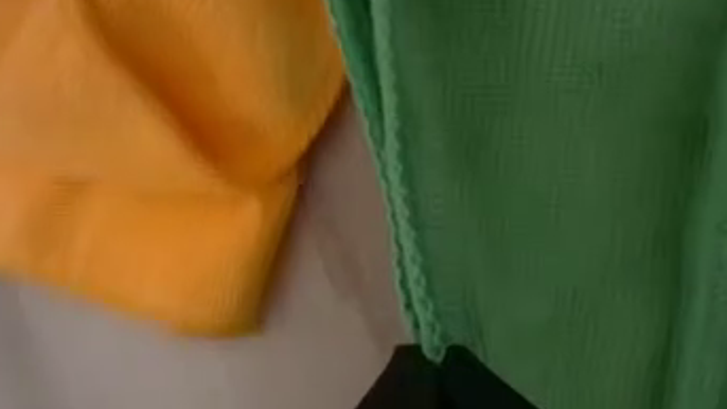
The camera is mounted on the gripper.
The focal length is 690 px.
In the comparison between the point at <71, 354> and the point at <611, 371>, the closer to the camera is the point at <611, 371>.
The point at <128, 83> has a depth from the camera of 15.4 centimeters.
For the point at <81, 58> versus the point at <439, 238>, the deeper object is the point at <81, 58>.
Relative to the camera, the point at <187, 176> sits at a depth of 15.9 centimeters.
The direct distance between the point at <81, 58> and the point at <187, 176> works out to 3.4 centimeters.
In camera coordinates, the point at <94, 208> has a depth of 18.2 centimeters.
